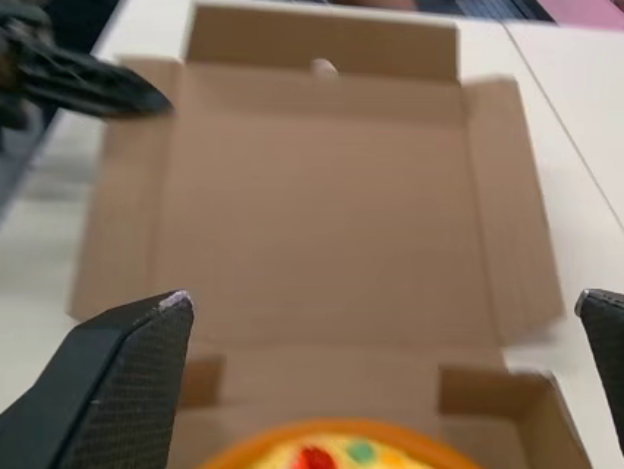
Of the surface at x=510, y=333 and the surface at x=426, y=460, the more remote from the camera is the surface at x=510, y=333.
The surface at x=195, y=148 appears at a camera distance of 33.7 centimetres.
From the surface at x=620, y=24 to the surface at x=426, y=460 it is 80.2 centimetres.
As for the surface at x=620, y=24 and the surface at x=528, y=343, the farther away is the surface at x=620, y=24.
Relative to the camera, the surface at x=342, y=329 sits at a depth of 28.9 centimetres.
